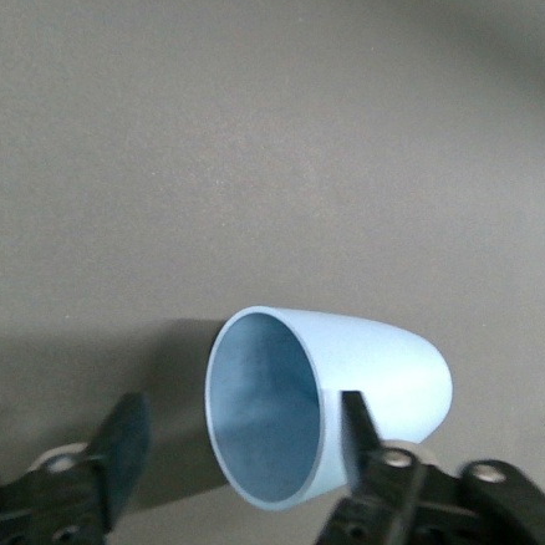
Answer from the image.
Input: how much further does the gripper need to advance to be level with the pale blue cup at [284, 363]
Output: Looks like 1.9 in.
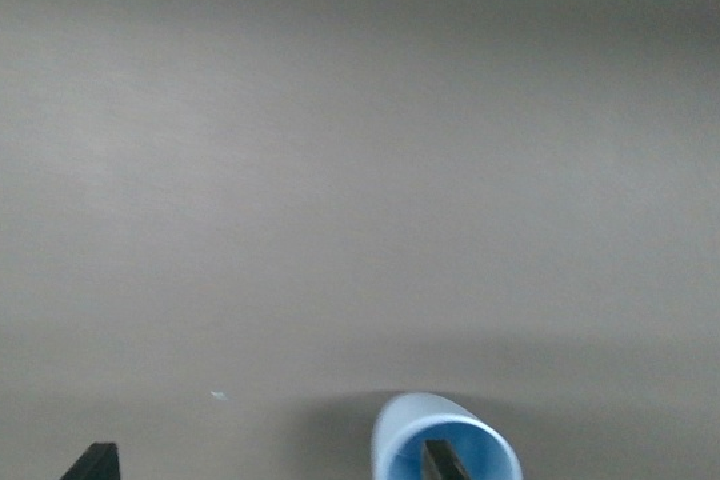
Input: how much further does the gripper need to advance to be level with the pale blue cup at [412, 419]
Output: Looks like 5.7 in.
